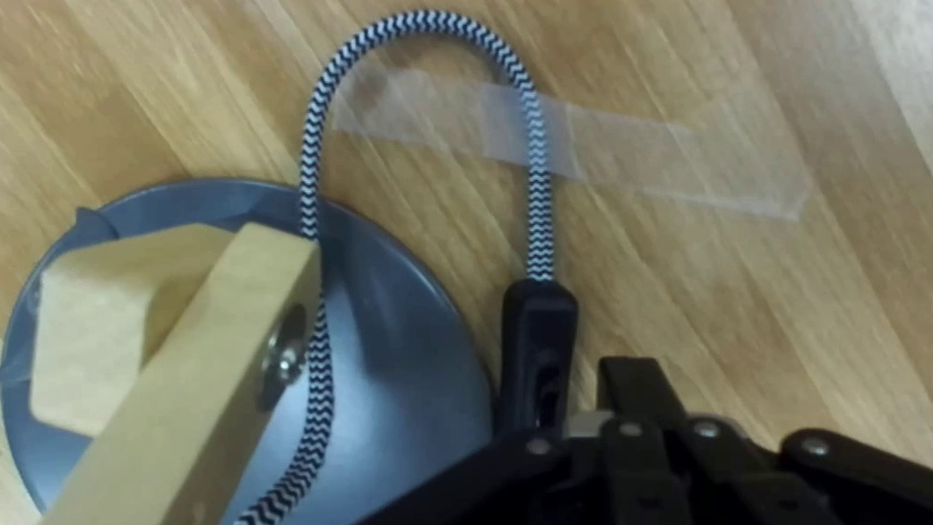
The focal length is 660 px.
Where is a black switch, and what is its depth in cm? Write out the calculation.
Position in the image: (538, 343)
Endpoints: (501, 358), (570, 365)
Apparent size = √((570 - 501)² + (365 - 358)²) = 69 px
Real size ≈ 1.9 cm
Depth = focal length × real size / apparent size = 660 × 1.9 / 69 = 18.2 cm
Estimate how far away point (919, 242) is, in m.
0.18
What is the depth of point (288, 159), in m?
0.18
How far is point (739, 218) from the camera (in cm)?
18.0
